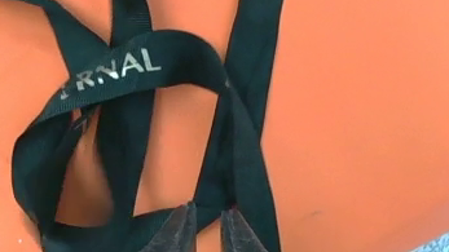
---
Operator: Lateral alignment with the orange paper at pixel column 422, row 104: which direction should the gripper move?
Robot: right
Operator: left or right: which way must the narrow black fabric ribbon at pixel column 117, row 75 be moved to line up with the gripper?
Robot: right
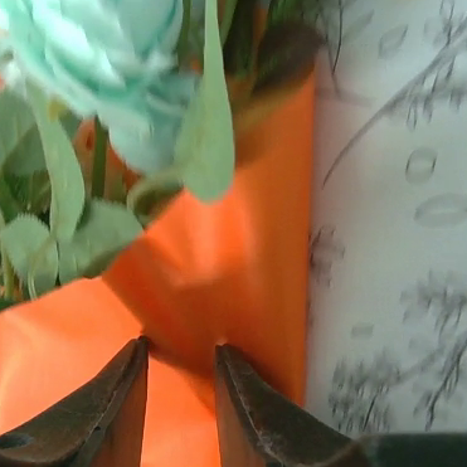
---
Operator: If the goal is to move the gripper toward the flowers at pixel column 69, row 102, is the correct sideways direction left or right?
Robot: left
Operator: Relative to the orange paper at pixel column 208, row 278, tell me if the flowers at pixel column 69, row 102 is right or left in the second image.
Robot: left
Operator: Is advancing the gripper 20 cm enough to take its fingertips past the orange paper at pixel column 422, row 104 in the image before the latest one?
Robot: Yes.
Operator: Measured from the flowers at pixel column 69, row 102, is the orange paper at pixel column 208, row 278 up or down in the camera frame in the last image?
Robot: down
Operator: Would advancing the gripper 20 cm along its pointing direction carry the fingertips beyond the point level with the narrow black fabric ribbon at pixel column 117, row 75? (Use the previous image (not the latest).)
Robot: Yes.
